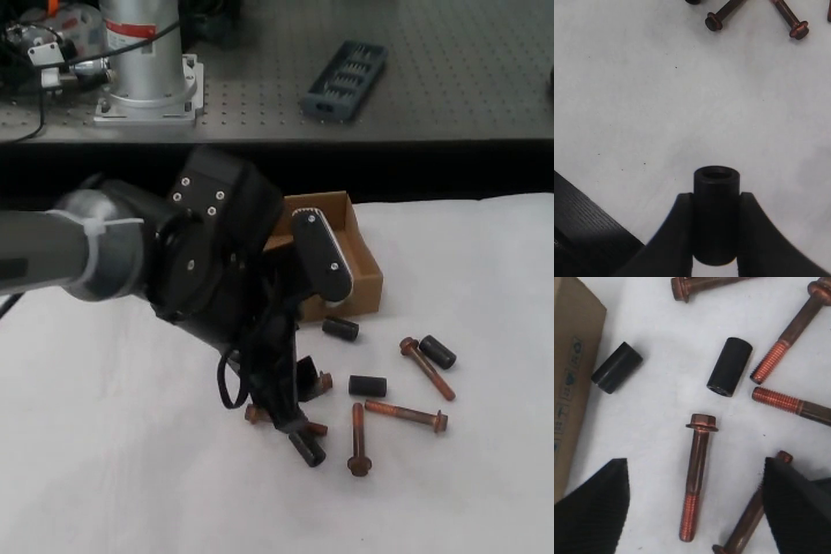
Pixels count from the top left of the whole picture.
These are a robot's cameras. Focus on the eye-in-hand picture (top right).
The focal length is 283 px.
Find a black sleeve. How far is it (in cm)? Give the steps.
Position in the image: (716, 216)
Opposite edges: (716, 165), (716, 265)
Size in pixels = 265 - 165 = 100 px
True size ≈ 3.7 cm
Distance = focal length · true size / size in pixels = 283 · 3.7 / 100 = 10.5 cm
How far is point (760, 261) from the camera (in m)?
0.07
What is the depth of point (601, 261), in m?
0.28
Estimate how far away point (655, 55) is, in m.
0.31
